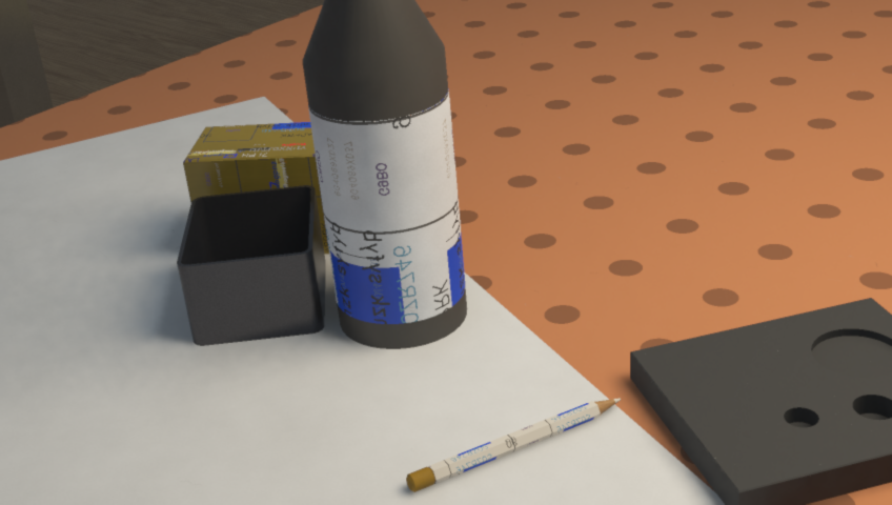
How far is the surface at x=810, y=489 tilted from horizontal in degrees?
about 90°
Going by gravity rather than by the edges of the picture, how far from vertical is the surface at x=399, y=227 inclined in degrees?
about 0°
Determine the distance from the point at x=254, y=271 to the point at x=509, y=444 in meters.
about 0.17 m
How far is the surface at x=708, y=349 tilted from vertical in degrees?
about 90°
